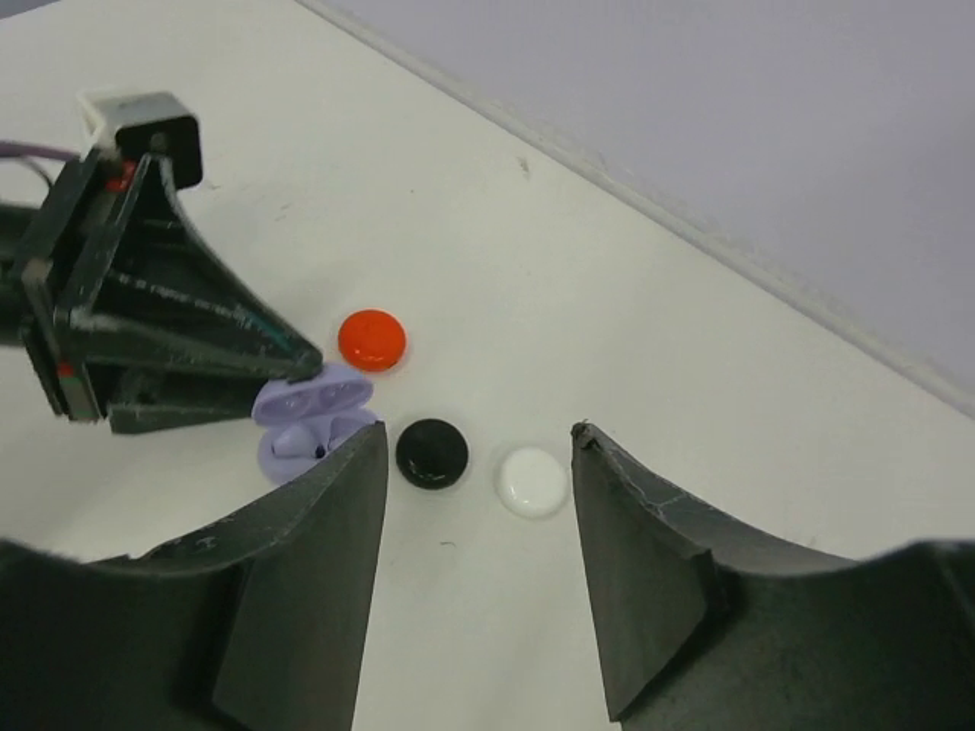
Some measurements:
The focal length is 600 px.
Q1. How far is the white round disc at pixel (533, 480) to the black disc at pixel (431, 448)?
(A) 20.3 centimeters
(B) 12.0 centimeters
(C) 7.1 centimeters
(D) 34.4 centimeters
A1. C

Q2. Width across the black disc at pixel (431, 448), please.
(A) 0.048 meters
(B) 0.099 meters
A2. A

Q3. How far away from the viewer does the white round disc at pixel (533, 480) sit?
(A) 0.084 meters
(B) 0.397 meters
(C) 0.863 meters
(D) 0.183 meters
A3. B

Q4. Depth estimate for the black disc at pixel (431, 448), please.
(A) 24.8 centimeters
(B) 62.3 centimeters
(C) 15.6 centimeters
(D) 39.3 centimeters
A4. D

